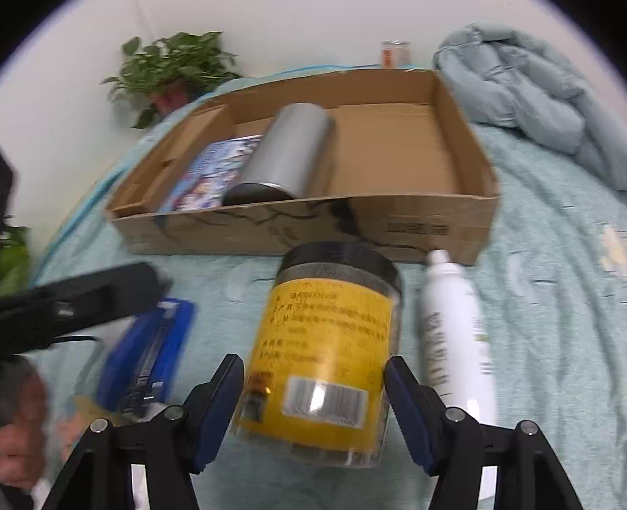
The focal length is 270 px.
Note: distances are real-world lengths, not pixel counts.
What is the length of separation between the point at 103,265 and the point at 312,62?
88.1 cm

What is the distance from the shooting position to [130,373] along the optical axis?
0.582 ft

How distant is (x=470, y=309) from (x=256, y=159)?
0.200 metres

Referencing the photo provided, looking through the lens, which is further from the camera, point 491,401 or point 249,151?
point 249,151

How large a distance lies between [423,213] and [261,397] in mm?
154

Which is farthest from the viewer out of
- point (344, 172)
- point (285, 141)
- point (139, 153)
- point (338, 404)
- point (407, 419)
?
point (139, 153)

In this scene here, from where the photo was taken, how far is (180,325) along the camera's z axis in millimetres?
228

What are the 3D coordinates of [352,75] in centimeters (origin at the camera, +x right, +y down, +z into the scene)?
(6.6, -31.5, 39.6)

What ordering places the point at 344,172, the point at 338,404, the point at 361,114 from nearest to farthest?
the point at 338,404 → the point at 344,172 → the point at 361,114

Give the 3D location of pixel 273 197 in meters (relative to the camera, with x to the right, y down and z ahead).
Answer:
(-0.030, -0.043, 0.202)

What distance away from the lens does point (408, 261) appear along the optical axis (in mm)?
221

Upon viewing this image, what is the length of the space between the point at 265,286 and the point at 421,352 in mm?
144

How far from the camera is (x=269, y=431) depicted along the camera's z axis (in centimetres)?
9.5

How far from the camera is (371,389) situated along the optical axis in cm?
10.9

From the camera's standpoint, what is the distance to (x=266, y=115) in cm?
49.7

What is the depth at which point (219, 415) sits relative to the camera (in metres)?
0.079

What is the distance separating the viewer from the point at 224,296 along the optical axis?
9.62 inches

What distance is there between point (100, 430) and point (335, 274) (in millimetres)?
125

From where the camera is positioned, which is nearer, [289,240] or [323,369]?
[323,369]

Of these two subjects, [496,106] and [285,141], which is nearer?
[285,141]

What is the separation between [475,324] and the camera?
14.6cm

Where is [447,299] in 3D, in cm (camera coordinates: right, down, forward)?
(8.8, 2.7, 16.2)

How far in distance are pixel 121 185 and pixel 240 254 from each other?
241mm
